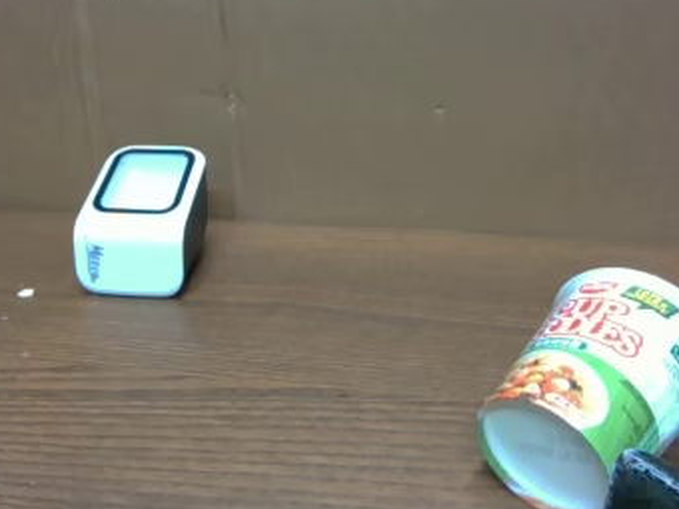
Operator: Which has the lower depth value, the spot at (122,374) or the spot at (52,30)?
Robot: the spot at (122,374)
Operator: depth from camera for the spot at (374,172)
Robot: 61.6 cm
Operator: Estimate depth: the spot at (226,146).
Robot: 62.1 cm
Operator: Where along the depth axis is the spot at (440,204), counting from the camera?
Robot: 62.1 cm
Operator: What distance separates the spot at (230,162) from the camera?
Robot: 62.8 cm
Operator: Depth of the spot at (180,288) from the viewer?
Robot: 51.9 cm
Operator: Determine the distance from the spot at (52,30) to the spot at (180,288).
Robot: 28.9 cm
Operator: Can you estimate how far the spot at (374,172) is from the spot at (440,204)?
Robot: 6.9 cm
